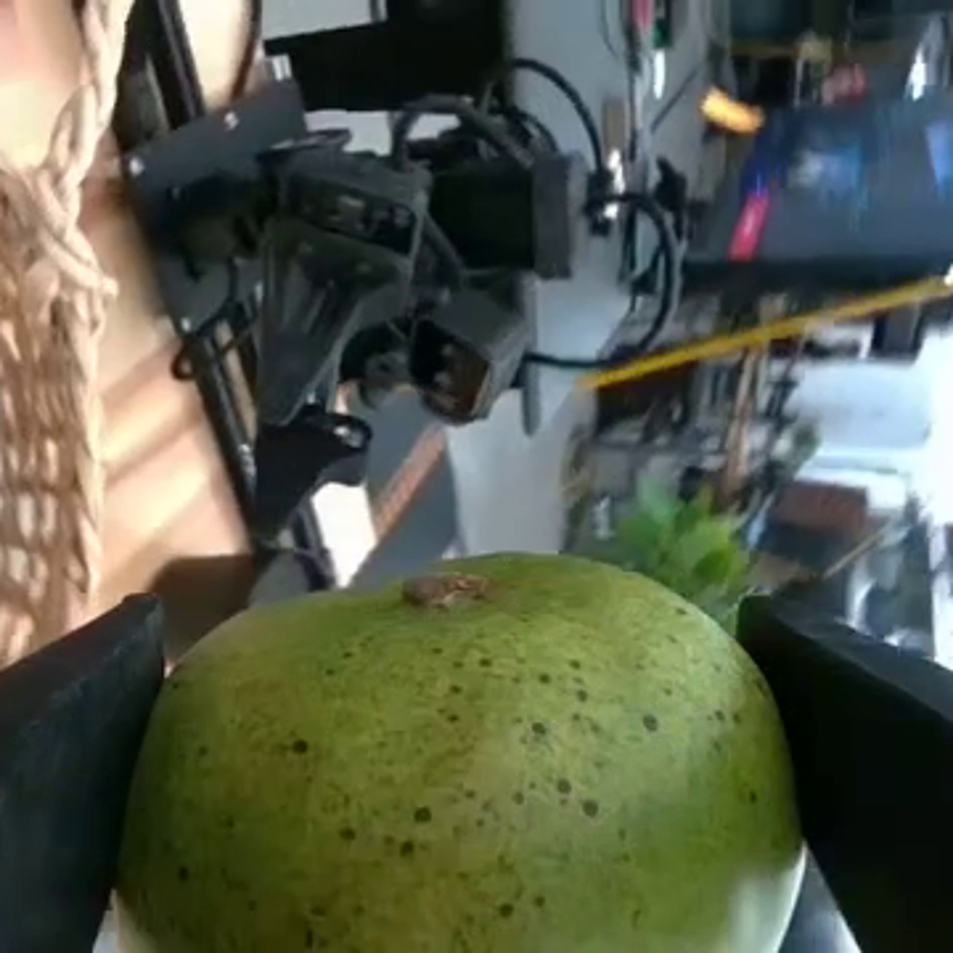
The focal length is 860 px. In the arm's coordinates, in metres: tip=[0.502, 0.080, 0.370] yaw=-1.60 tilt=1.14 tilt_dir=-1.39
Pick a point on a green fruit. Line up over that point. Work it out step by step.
Green fruit: pixel (461, 766)
Going straight down, the gripper lands: left of the image
Gap right in the image ≈ -0.034 m (as if seen from straight overhead; perspective puts the point's pixel right of the landing spot)
Gap up in the image ≈ 0.000 m
Image right, in the arm's axes = (cos(yaw), sin(yaw)) = (cos(-1.60), sin(-1.60)) = (-0.029, -1.000)
Image up, in the arm's axes = (-sin(yaw), cos(yaw)) = (1.000, -0.029)
Move = gap right × image right + gap up × image up = -0.034 × (-0.029, -1.000) + 0.000 × (1.000, -0.029) = (0.001, 0.034) m
Target = tip + move = (0.502, 0.080) + (0.001, 0.034) = (0.503, 0.114) m
Distance to move = √(0.001² + 0.034²) = 0.034 m
Lined up before moving (within 0.02 m)? 0.034 ≥ 0.02, so no
